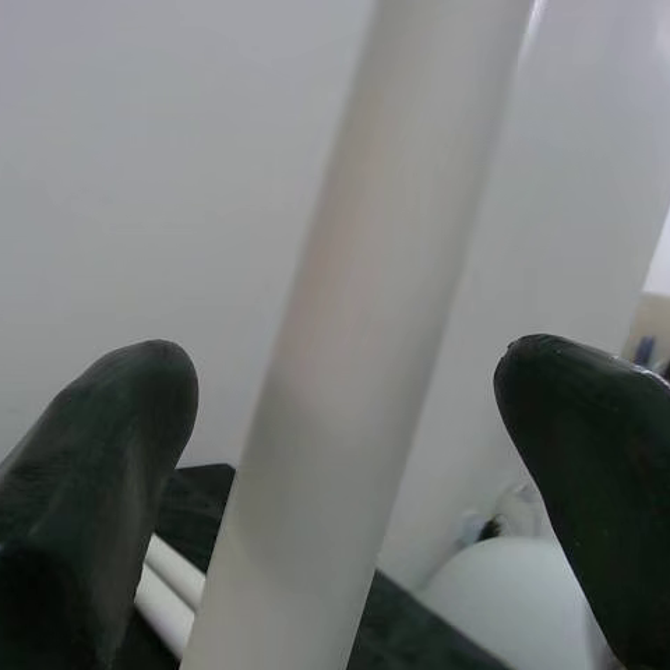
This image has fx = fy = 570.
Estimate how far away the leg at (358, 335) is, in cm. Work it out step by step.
Physical size ~ 2.9 cm
Opposite edges: (285, 314), (434, 357)
Size in pixels = sqrt((434 - 285)**2 + (357 - 314)**2) = 155 px
Distance from the camera = focal length * physical size / size in pixels = 570 * 2.9 / 155 = 10.7 cm
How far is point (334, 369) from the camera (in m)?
0.099
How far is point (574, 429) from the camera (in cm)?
7.7
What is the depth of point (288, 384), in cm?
10.2
